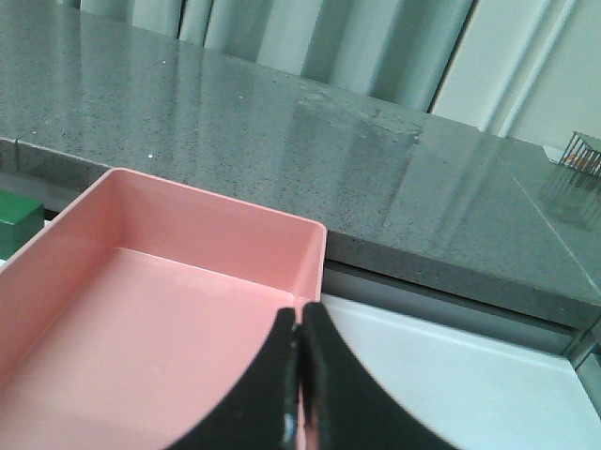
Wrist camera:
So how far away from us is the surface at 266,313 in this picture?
It's about 20.1 in away.
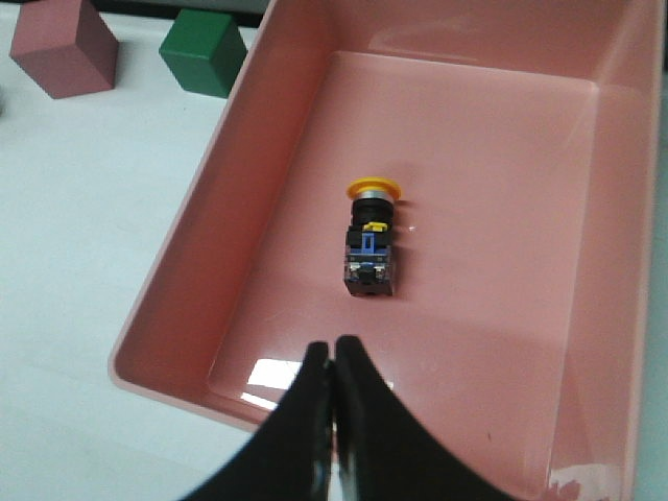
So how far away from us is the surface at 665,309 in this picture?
It's about 12.7 in away.
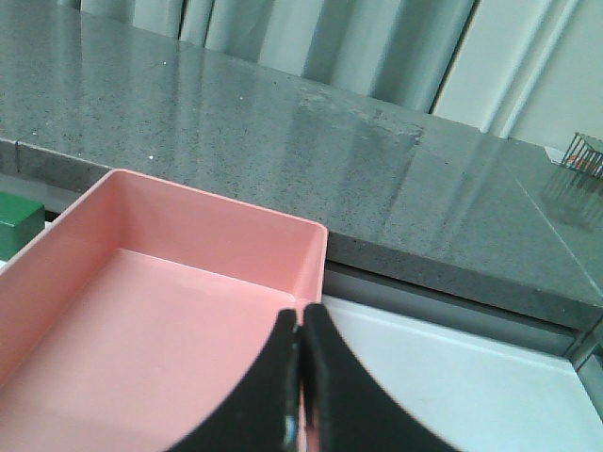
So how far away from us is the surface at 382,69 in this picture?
It's about 42.0 in away.
